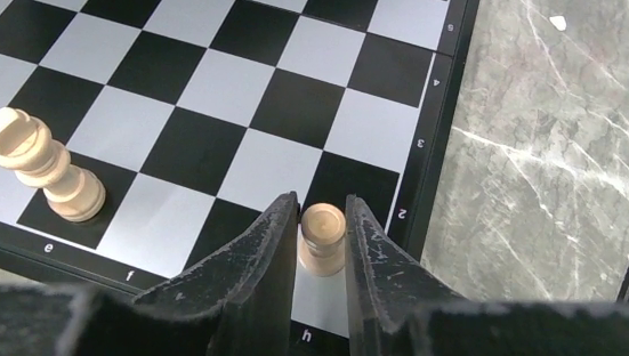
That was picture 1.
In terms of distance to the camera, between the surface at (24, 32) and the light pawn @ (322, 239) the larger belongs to the surface at (24, 32).
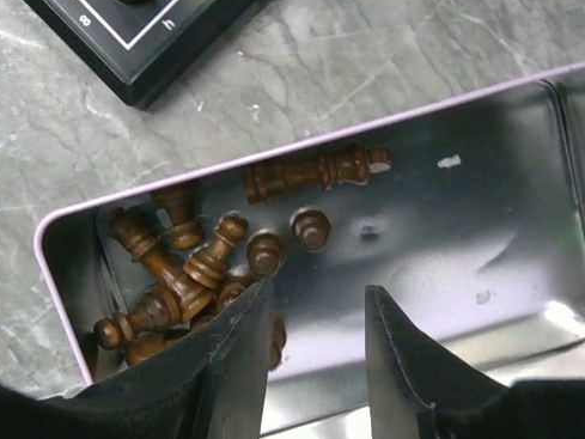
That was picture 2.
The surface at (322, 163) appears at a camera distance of 18.9cm.
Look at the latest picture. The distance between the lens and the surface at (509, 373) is 21.2cm.
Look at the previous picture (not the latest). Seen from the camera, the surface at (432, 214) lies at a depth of 20.2cm.
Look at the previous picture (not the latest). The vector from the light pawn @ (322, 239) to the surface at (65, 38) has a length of 15.4cm.
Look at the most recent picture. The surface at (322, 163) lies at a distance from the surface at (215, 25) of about 6.1cm.
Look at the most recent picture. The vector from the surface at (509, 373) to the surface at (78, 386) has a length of 18.0cm.
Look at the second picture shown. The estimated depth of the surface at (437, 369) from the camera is 8.3cm.
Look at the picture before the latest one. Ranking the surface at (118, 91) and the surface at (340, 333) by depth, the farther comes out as the surface at (118, 91).
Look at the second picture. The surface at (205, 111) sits 20.3cm from the camera.
